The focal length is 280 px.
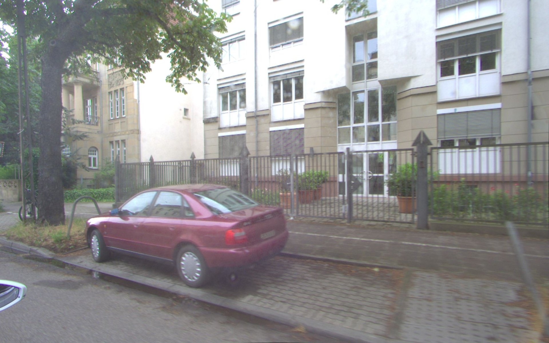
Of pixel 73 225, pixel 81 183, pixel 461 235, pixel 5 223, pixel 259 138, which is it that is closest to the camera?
pixel 461 235

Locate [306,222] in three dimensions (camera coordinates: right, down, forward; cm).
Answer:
(92, 129, 817)

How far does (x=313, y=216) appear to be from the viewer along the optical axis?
8401 millimetres

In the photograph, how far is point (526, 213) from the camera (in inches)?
254

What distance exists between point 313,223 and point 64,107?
8056mm

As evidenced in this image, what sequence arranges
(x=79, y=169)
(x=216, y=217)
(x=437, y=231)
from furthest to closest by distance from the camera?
(x=79, y=169), (x=437, y=231), (x=216, y=217)

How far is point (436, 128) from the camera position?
11.8 meters

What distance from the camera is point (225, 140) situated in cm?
1765

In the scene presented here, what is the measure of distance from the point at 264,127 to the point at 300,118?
2.20 metres

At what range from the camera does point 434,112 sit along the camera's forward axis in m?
11.9

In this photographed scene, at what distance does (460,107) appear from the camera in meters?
11.4

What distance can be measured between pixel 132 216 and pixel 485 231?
7299 mm

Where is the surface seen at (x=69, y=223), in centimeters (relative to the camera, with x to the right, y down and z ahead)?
(-598, 131, 819)

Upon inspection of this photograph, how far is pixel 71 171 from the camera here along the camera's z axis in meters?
22.5

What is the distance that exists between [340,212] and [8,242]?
9.29 metres

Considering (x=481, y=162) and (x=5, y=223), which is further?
(x=481, y=162)

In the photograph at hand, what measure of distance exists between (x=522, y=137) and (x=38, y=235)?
51.8ft

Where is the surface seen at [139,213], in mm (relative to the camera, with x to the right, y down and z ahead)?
(-2402, 627, 4970)

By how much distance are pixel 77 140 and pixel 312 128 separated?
19.7m

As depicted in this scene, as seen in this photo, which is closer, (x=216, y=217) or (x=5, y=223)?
(x=216, y=217)

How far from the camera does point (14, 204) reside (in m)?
16.2

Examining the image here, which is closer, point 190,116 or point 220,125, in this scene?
point 220,125

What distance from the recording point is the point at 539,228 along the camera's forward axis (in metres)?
6.68
